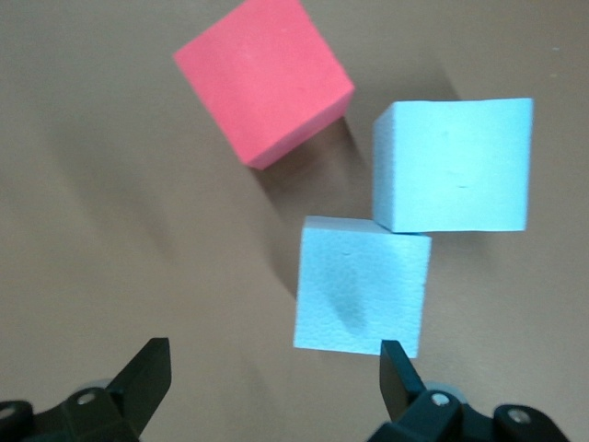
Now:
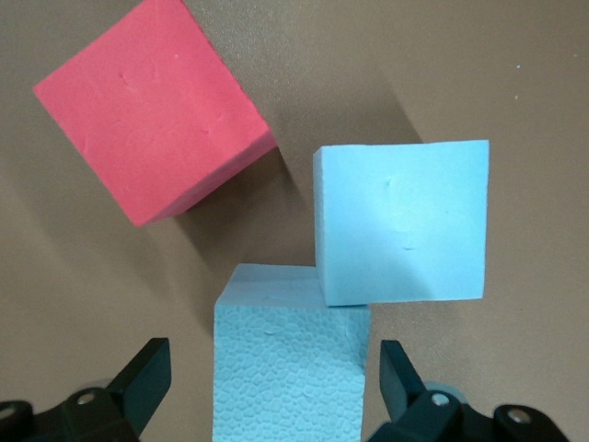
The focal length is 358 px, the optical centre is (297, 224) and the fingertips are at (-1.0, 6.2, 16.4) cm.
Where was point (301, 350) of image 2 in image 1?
[371, 268]
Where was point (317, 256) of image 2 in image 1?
[377, 204]
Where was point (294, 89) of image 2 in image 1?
[362, 70]
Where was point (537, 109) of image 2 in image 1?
[571, 84]
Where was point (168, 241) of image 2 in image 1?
[249, 196]
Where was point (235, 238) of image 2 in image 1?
[304, 195]
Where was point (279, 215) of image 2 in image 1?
[340, 179]
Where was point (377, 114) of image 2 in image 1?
[430, 89]
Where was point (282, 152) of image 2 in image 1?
[347, 121]
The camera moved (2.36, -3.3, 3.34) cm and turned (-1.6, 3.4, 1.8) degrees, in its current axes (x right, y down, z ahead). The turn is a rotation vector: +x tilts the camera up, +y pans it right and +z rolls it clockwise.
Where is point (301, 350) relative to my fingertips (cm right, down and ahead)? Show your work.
Match in image 1: (371, 268)
Lens distortion: small
With the camera's turn undone = (371, 268) rotated by (1.6, -3.4, -1.8) degrees = (350, 255)
Parallax in y = 255 - 350 = -95 px
Pixels from centre = 255 - 224 = 31 px
Depth = (focal length · move down - pixels from centre · move ahead) / parallax = (358 · (-3.3) - 31 · 3.34) / (-95) = (-1181.4 - 103.54) / (-95) = -1284.94 / (-95) = 13.5 cm
Right of the camera = (x - centre x) · depth / focal length = (301 - 297) · 13.5 / 358 = 0.2 cm
Down from the camera = (y - centre y) · depth / focal length = (350 - 224) · 13.5 / 358 = 4.8 cm
From the fingertips = (right, down, depth) - fingertips = (0.2, 4.8, 13.5) - (-1.0, 6.2, 16.4) = (1.2, -1.4, -2.9) cm
Between the fingers? maybe
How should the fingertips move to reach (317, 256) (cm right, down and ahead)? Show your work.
Match in image 1: (377, 204)
Lens distortion: small
With the camera's turn undone = (377, 204) rotated by (1.6, -3.4, -1.8) degrees = (354, 192)
Parallax in y = 192 - 256 = -64 px
Pixels from centre = 192 - 224 = -32 px
Depth = (focal length · move down - pixels from centre · move ahead) / parallax = (358 · (-3.3) - (-32) · 3.34) / (-64) = (-1181.4 - (-106.88)) / (-64) = -1074.52 / (-64) = 16.8 cm
Right of the camera = (x - centre x) · depth / focal length = (317 - 297) · 16.8 / 358 = 0.9 cm
Down from the camera = (y - centre y) · depth / focal length = (256 - 224) · 16.8 / 358 = 1.5 cm
From the fingertips = (right, down, depth) - fingertips = (0.9, 1.5, 16.8) - (-1.0, 6.2, 16.4) = (1.9, -4.7, 0.4) cm
Between the fingers? no
